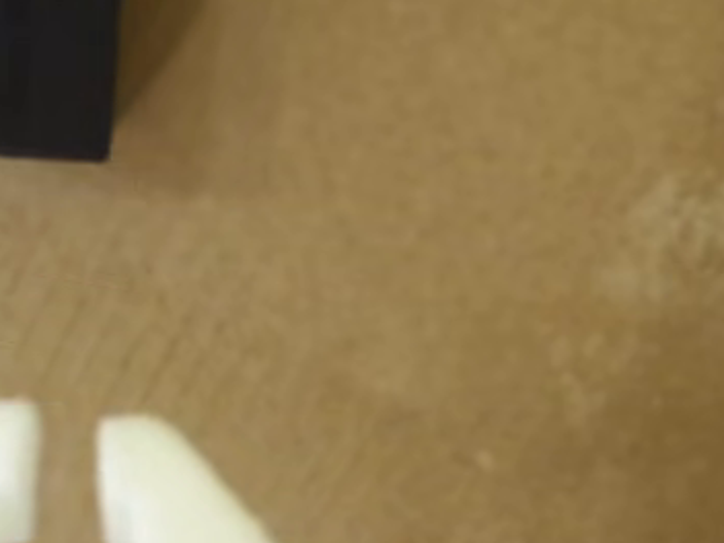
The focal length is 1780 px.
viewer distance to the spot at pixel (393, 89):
6.9 inches
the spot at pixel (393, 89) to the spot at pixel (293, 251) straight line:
0.8 inches
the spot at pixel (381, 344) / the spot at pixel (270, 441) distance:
0.6 inches
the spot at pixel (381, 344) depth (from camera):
7.2 inches
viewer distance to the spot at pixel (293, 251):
7.0 inches
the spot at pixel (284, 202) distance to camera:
7.0 inches
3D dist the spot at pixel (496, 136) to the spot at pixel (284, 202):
0.9 inches
